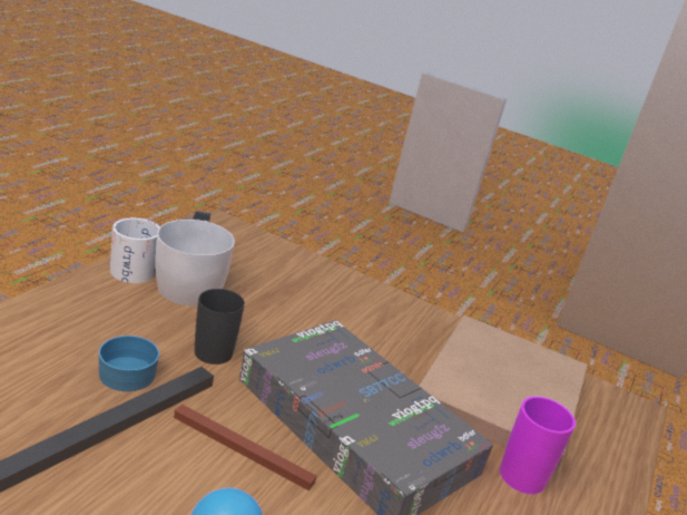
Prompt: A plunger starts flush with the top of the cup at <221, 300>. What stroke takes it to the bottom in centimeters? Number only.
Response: 7.0

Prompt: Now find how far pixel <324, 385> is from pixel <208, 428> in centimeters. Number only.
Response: 12.8

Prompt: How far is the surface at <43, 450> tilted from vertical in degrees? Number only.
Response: 89

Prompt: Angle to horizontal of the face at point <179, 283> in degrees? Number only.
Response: 84

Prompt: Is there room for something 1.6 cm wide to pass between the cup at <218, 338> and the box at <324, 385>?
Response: Yes.

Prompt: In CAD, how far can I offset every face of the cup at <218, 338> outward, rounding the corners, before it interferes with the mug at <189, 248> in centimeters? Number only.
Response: 6.7

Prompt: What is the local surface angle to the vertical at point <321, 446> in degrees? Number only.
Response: 0

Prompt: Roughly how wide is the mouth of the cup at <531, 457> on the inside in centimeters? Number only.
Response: 5.1

